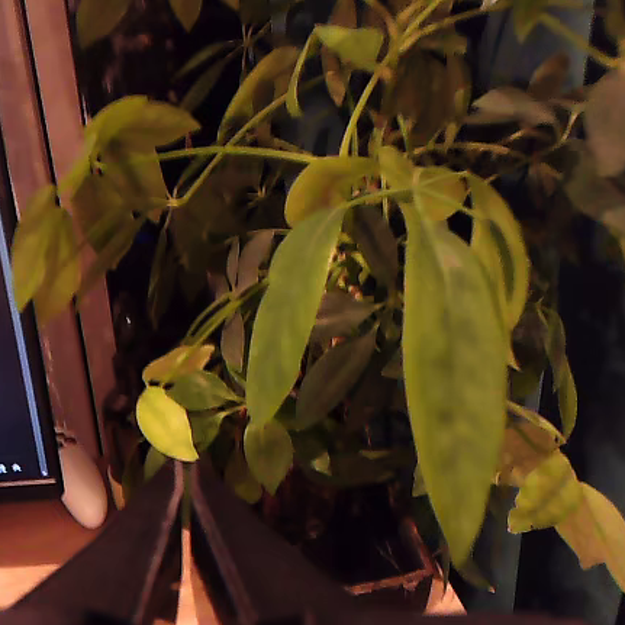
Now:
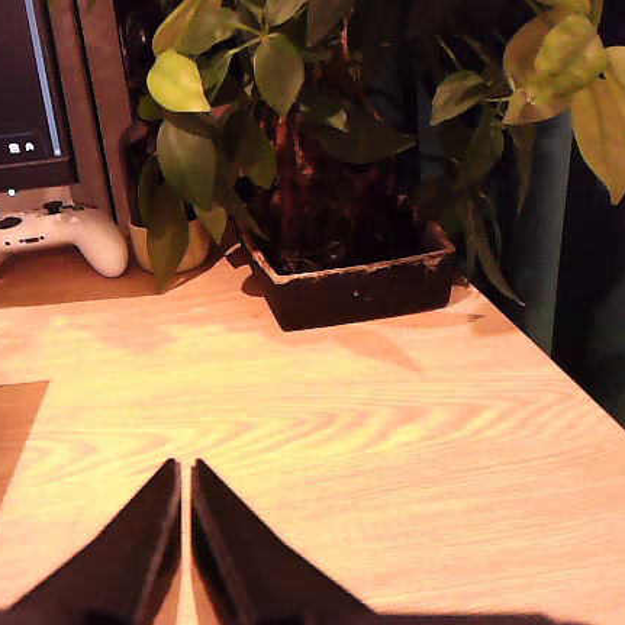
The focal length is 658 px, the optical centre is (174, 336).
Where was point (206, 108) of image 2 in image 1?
[195, 456]
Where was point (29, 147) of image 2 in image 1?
[16, 468]
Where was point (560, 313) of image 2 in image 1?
[525, 547]
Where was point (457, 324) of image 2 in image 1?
out of view
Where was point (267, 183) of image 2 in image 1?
[252, 500]
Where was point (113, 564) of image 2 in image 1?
on the gripper
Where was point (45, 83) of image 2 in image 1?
[35, 417]
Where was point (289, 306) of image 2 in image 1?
hidden
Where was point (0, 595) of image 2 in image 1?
out of view
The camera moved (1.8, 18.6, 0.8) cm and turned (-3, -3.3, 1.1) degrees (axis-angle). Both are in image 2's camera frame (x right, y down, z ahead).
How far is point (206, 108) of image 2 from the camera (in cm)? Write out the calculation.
In image 1: (195, 456)
Lens distortion: small
Without the rotation = (195, 456) rotated by (3, 3.3, -1.1) degrees = (235, 420)
Disparity in y = 420 - 108 = 312 px
Pixels from centre = 420 - 336 = 84 px
Depth = (focal length * move down - pixels from centre * move ahead) / disparity = (658 * 18.6 - 84 * 0.8) / 312 = (12238.8 - 67.2) / 312 = 12171.6 / 312 = 39.0 cm
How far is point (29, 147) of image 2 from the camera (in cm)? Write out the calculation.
In image 1: (16, 468)
Lens distortion: small
Without the rotation = (16, 468) rotated by (3, 3.3, -1.1) degrees = (59, 434)
Disparity in y = 434 - 147 = 287 px
Pixels from centre = 434 - 336 = 98 px
Depth = (focal length * move down - pixels from centre * move ahead) / disparity = (658 * 18.6 - 98 * 0.8) / 287 = (12238.8 - 78.4) / 287 = 12160.4 / 287 = 42.4 cm
